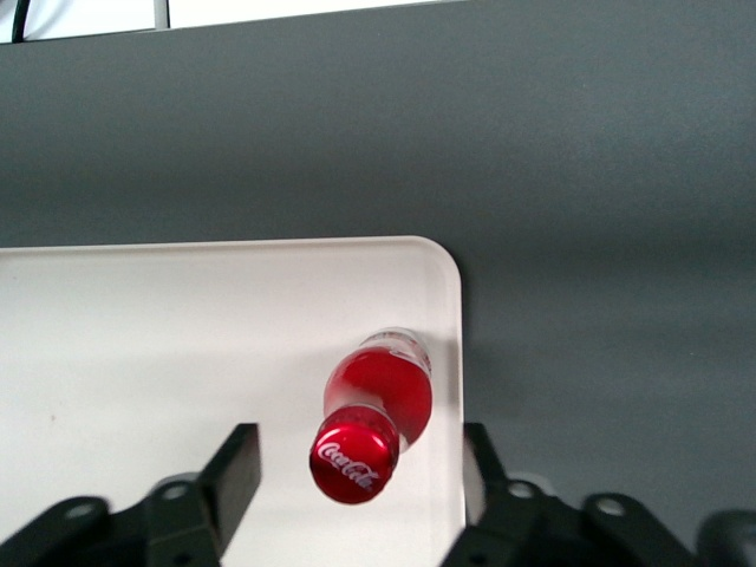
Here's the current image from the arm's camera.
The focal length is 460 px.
On which side, left or right, of the fingers is the tray at pixel (139, 351)? Left
I need to point straight at the bottle at pixel (366, 428). How much left/right, how much up/down? Right by 0.2 inches; up by 0.4 inches
What is the depth value of the bottle at pixel (366, 428)? Roughly 5.7 inches
Estimate how far from the lens the tray at pixel (139, 351) is. Roughly 13.2 inches
